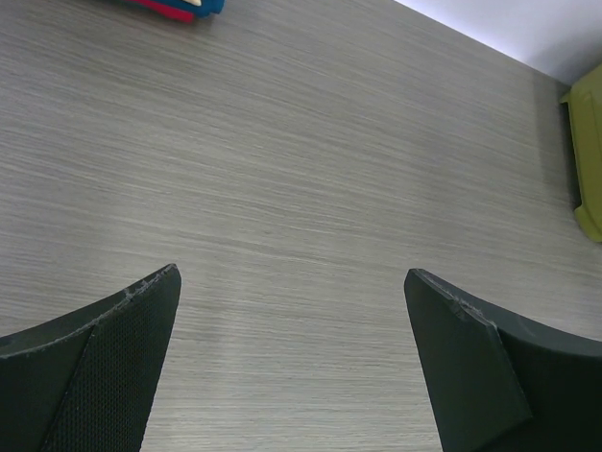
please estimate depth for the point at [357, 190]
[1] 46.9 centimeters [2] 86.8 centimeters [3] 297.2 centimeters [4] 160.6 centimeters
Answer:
1
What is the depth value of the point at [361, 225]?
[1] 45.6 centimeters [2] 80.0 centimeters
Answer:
1
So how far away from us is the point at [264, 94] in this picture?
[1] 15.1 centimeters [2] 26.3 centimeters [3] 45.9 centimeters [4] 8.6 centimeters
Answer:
3
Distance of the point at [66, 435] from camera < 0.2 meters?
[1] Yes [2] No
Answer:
1
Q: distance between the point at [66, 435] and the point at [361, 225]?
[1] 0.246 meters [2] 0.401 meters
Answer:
2
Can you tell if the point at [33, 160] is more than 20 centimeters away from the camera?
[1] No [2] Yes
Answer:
2
